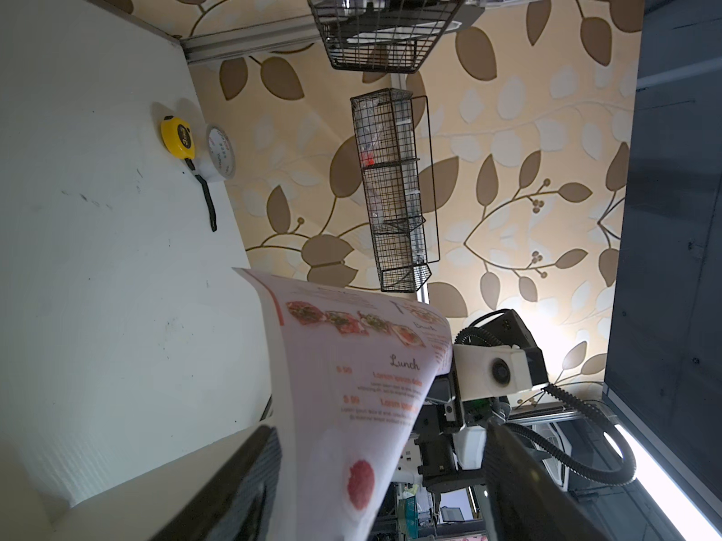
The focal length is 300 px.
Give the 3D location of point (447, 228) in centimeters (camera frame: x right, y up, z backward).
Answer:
(22.3, 9.9, -75.2)

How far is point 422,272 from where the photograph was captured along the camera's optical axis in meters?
0.729

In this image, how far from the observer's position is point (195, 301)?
537 millimetres

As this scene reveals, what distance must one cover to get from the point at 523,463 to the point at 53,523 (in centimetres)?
43.0

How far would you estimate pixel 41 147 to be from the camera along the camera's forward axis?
1.120ft

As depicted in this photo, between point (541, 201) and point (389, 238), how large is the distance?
39.7 centimetres

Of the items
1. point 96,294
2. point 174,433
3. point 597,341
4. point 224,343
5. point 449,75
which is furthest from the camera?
point 597,341

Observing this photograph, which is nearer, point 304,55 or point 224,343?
point 224,343

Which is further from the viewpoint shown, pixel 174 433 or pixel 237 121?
pixel 237 121

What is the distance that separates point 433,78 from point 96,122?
58.8cm

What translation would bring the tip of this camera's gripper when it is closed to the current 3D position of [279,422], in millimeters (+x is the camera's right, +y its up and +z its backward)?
(-33, 6, -1)

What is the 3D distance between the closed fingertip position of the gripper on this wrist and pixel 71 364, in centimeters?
39.2

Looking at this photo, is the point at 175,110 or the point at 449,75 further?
the point at 449,75

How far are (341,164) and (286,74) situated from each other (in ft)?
0.680

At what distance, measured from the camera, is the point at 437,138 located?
0.685 m

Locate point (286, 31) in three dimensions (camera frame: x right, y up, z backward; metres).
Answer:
(-0.146, 0.451, -0.620)

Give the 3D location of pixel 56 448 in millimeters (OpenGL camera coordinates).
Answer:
(-290, -160, -313)

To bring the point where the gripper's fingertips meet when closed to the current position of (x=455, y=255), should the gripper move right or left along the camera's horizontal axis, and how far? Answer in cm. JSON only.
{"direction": "right", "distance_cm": 24.2}

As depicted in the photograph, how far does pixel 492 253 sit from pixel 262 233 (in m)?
0.597

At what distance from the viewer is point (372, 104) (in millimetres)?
547

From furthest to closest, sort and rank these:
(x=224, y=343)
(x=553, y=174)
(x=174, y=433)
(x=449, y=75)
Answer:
(x=553, y=174) → (x=449, y=75) → (x=224, y=343) → (x=174, y=433)

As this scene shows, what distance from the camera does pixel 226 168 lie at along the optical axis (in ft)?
2.034

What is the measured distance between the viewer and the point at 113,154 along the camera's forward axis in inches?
16.68

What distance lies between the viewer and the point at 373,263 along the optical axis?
0.801 meters

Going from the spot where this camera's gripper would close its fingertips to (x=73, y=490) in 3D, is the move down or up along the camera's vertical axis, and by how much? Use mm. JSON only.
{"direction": "down", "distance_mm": 153}

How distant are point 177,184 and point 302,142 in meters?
0.289

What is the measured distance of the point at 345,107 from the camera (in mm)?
684
